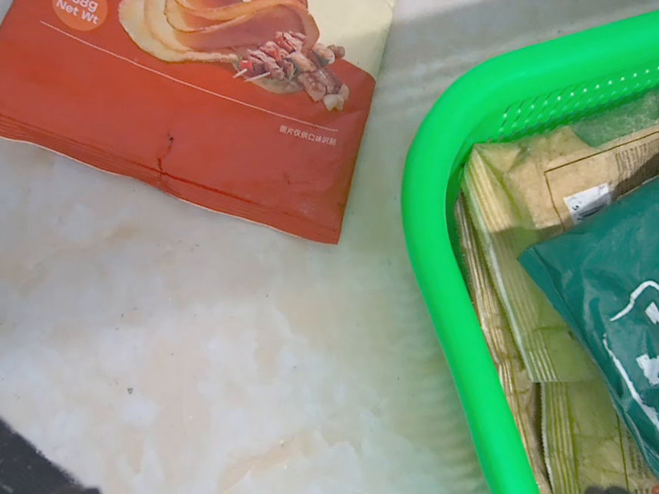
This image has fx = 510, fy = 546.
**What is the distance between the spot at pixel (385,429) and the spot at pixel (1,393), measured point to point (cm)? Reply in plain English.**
My estimate is 18.5 cm.

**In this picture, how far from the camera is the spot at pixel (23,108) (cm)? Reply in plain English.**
About 24.1 cm from the camera.

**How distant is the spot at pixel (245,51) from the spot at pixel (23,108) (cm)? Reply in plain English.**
They're about 11.3 cm apart.

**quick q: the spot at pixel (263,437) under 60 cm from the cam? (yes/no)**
yes

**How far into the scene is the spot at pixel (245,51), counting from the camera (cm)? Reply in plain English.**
26.9 cm, roughly.

